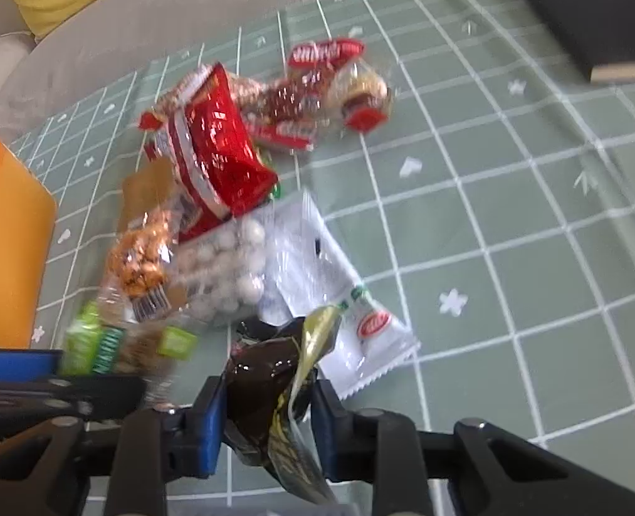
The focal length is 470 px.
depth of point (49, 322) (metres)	0.30
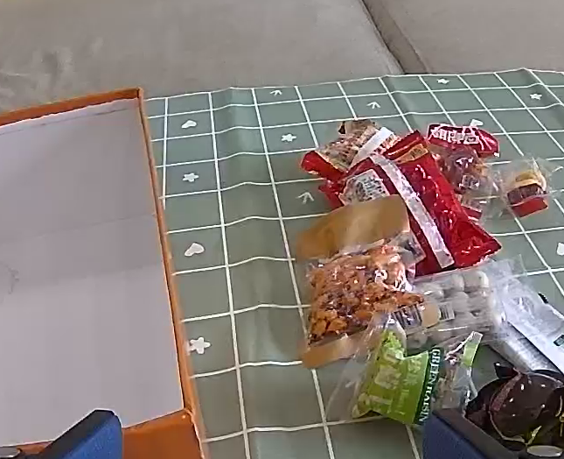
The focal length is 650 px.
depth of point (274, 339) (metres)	0.41
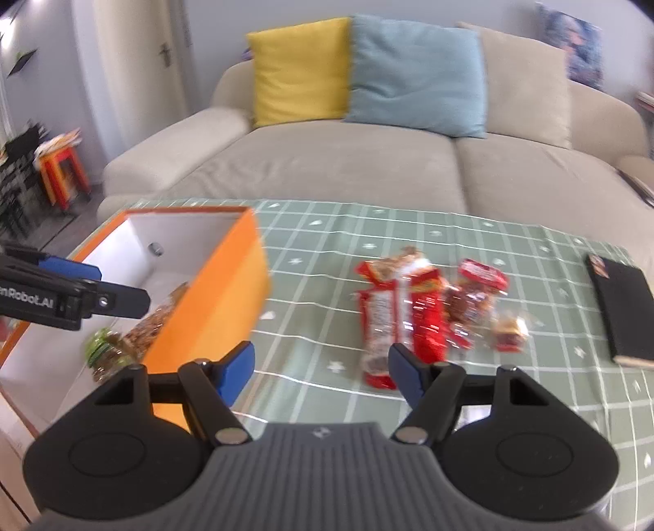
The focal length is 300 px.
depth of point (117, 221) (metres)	0.34
